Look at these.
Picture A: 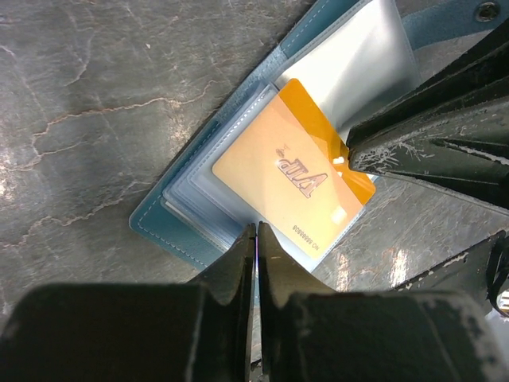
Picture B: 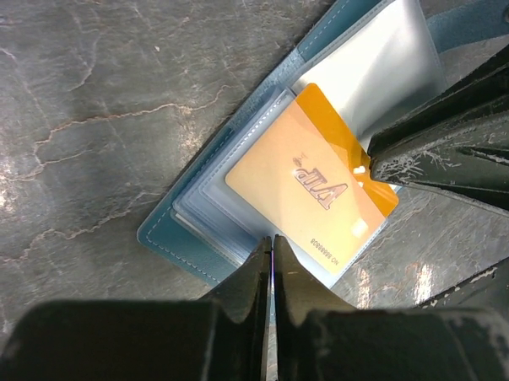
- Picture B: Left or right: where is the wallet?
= right
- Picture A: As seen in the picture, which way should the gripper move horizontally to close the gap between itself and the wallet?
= right
